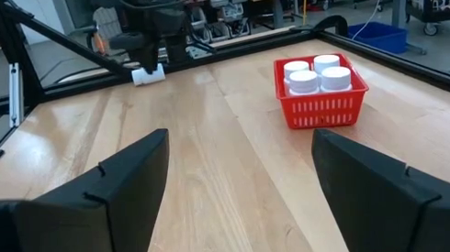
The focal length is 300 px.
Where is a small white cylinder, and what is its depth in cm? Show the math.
Location: (142, 78)
Endpoints: (132, 79), (162, 71)
Apparent size = sqrt((162 - 132)^2 + (79 - 71)^2) = 31 px
True size ≈ 7.3 cm
Distance = focal length * true size / apparent size = 300 * 7.3 / 31 = 70.6 cm
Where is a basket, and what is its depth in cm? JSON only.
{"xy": [326, 109], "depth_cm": 39.1}
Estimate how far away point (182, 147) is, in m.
0.42
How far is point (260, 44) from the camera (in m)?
0.76
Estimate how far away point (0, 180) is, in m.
0.44
